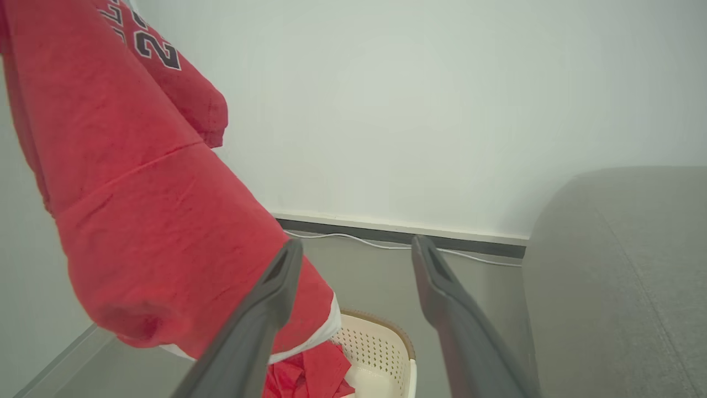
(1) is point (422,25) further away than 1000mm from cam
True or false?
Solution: False
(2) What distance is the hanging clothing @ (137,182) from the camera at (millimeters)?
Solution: 134mm
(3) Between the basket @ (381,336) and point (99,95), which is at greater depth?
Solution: The basket @ (381,336)
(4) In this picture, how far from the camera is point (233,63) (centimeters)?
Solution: 68.1cm
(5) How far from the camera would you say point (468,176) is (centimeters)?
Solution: 66.6cm
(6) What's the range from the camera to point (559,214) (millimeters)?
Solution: 433mm
